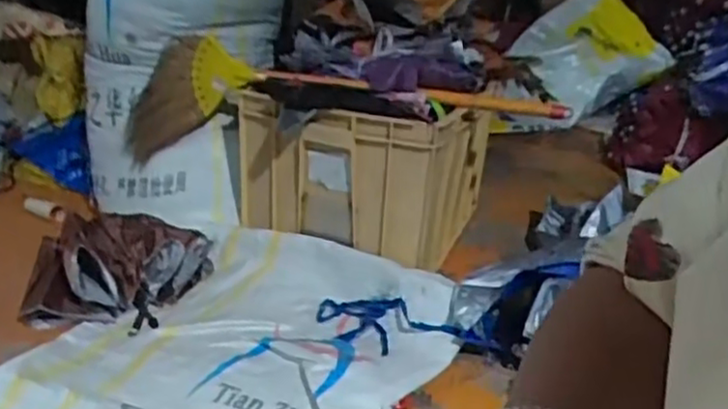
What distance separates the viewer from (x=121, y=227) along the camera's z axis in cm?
130.4

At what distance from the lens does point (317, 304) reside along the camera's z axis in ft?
4.29

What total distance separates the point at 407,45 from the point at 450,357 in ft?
1.95

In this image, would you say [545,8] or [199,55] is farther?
[545,8]

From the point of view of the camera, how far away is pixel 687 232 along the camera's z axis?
268 mm

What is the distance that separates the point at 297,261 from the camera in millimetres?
1378

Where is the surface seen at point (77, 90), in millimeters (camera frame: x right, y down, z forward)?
(-790, -315, 1890)

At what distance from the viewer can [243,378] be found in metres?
1.09

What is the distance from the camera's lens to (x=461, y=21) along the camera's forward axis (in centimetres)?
158.6

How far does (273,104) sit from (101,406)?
1.986 ft

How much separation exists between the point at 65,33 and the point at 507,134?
134.3 cm

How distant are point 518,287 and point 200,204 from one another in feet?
2.17

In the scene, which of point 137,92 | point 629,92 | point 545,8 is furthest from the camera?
point 545,8

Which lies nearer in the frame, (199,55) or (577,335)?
(577,335)

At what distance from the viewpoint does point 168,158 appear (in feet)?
4.70

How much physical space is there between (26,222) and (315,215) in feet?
2.15

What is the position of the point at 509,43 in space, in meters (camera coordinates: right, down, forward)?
(0.478, -0.533, 2.286)

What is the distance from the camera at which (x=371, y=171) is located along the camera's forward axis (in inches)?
53.72

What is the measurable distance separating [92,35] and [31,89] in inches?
21.16

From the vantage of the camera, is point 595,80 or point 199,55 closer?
point 199,55

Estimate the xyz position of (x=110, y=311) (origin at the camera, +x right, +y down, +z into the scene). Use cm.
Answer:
(-45.4, 19.2, 123.0)

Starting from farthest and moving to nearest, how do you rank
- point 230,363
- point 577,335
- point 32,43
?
point 32,43
point 230,363
point 577,335

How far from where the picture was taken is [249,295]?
1313 mm
